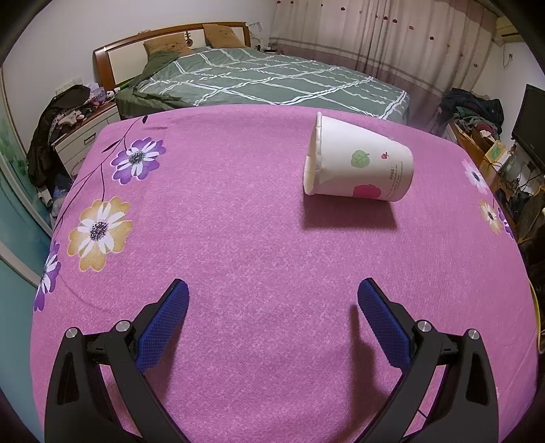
Query: I'd like to know the distance between pixel (371, 271) and pixel (249, 395). In cm, please.
Result: 10.8
Query: I'd like to know the distance between pixel (316, 105) and pixel (383, 295). In cm, please.
Result: 85.3
Query: I'd like to know the distance between pixel (114, 145) and pixel (180, 153). In cm, please.
Result: 10.3
Query: Where along the depth axis is pixel (249, 395), counting from the camera (cm)?
Result: 8.0
Query: Is it more than 120 centimetres from the camera to pixel (316, 105)? (yes/no)
Result: No
Query: From the camera's viewpoint, is pixel (229, 107) closer in than pixel (371, 271)? (yes/no)
Result: No
Query: Tell me the distance from the camera to pixel (180, 153). In cm, please.
Result: 18.2
